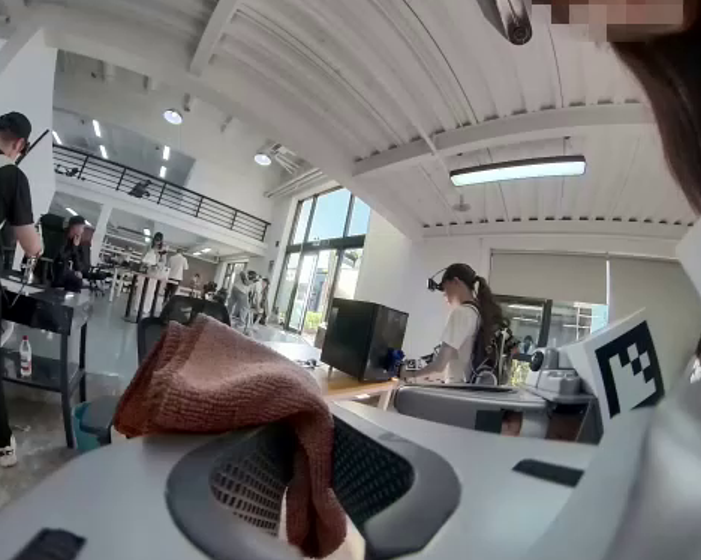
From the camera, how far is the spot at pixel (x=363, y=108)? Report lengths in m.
1.846

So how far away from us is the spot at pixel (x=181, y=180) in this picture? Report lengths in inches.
204.9

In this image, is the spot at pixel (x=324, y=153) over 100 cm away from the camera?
Yep.

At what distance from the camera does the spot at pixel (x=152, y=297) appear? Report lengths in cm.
284.3

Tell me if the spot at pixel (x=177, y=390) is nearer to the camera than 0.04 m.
Nope.

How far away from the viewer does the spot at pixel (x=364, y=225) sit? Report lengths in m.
5.386

